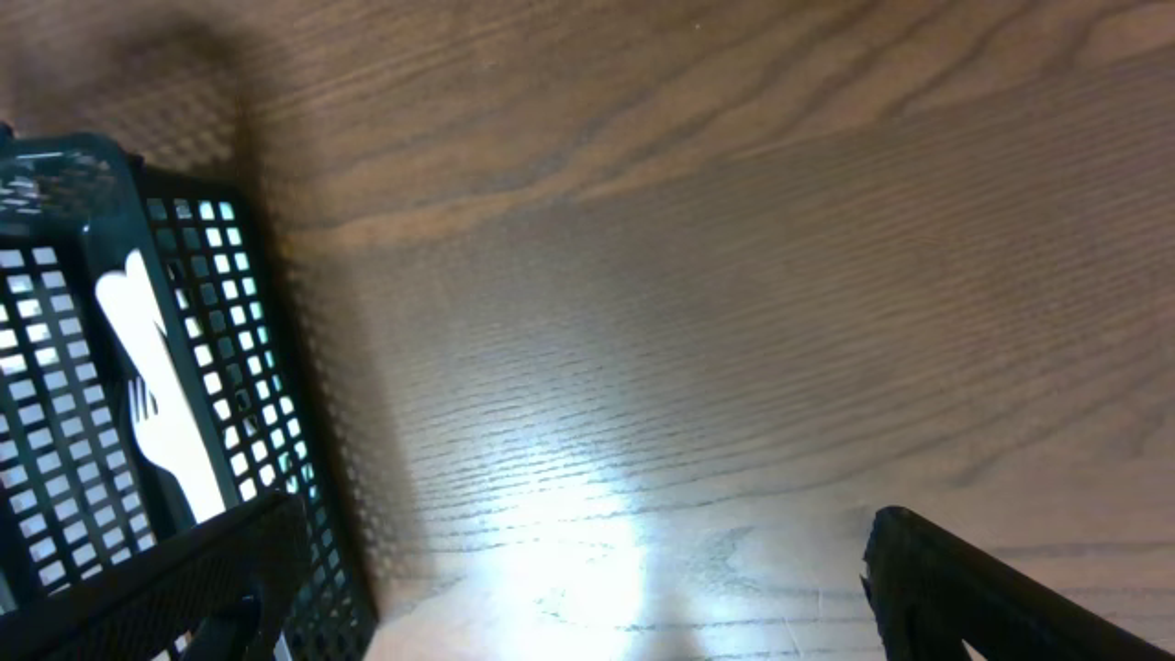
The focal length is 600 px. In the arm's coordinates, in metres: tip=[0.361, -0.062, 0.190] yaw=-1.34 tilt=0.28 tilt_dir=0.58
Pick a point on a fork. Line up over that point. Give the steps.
Fork: at (173, 450)
Going straight down, the gripper lands at: (625, 333)
Error right in the image ~ -0.246 m
Error up in the image ~ -0.071 m
Image right, in the arm's axes = (cos(yaw), sin(yaw)) = (cos(-1.34), sin(-1.34)) = (0.229, -0.973)
Image up, in the arm's axes = (-sin(yaw), cos(yaw)) = (0.973, 0.229)
Move = error right * image right + error up * image up = -0.246 * (0.229, -0.973) + (-0.071) * (0.973, 0.229) = (-0.125, 0.223) m
Goal = tip + move = (0.361, -0.062) + (-0.125, 0.223) = (0.236, 0.161) m
Length of the move = sqrt((-0.125)**2 + 0.223**2) = 0.256 m
Already lined up (within 0.02 m)? 0.256 >= 0.02, so no
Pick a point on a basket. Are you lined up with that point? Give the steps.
Basket: at (92, 208)
Going straight down, the gripper lands at: (625, 333)
Error right in the image ~ -0.266 m
Error up in the image ~ 0.058 m
Image right, in the arm's axes = (cos(yaw), sin(yaw)) = (cos(-1.34), sin(-1.34)) = (0.229, -0.973)
Image up, in the arm's axes = (-sin(yaw), cos(yaw)) = (0.973, 0.229)
Move = error right * image right + error up * image up = -0.266 * (0.229, -0.973) + 0.058 * (0.973, 0.229) = (-0.004, 0.272) m
Goal = tip + move = (0.361, -0.062) + (-0.004, 0.272) = (0.357, 0.210) m
Length of the move = sqrt((-0.004)**2 + 0.272**2) = 0.272 m
Lined up (within 0.02 m)? 0.272 >= 0.02, so no
